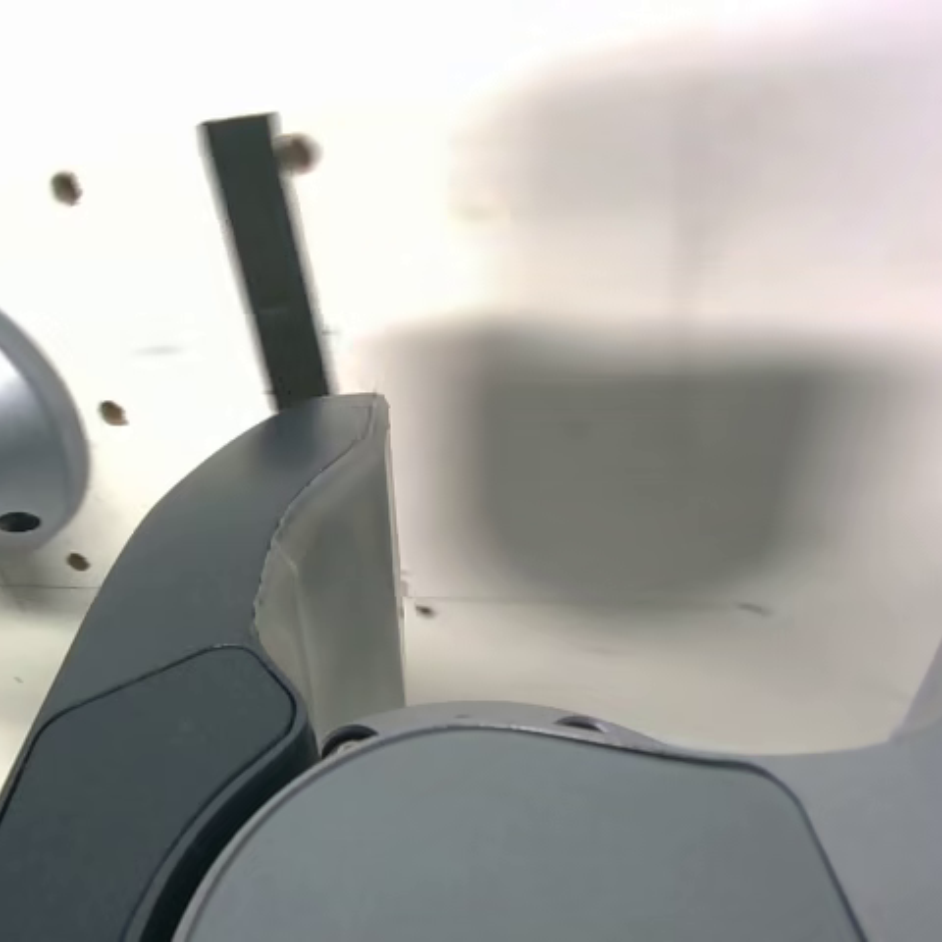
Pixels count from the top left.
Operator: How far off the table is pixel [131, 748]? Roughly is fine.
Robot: 6 inches
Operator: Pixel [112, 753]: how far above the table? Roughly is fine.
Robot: 6 inches
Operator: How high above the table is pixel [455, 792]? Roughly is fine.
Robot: 6 inches
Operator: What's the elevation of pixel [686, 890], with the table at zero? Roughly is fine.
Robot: 6 inches
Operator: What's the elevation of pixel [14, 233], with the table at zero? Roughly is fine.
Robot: 0 inches
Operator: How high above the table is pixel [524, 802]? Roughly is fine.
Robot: 6 inches
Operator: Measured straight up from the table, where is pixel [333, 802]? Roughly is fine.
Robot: 6 inches
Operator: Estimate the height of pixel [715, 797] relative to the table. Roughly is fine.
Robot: 6 inches
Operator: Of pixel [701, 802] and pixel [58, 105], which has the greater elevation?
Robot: pixel [701, 802]
